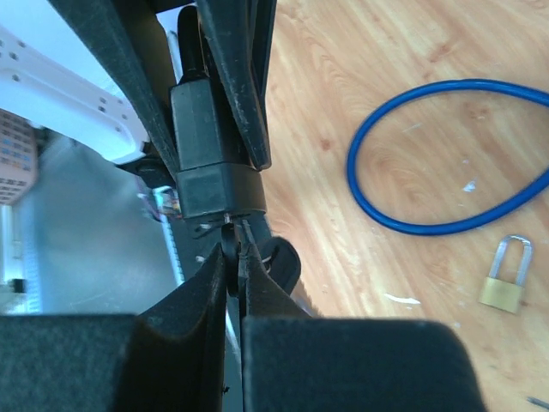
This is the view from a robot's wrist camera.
1. Estimate the camera's range to the small brass padlock at pixel (x=502, y=293).
(a) 71.1 centimetres
(b) 33.7 centimetres
(b) 33.7 centimetres
2. Can you estimate how long the small brass padlock at pixel (x=502, y=293) is?
(a) 4.6 centimetres
(b) 7.3 centimetres
(b) 7.3 centimetres
